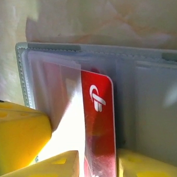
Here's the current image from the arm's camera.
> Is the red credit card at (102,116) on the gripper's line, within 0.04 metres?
yep
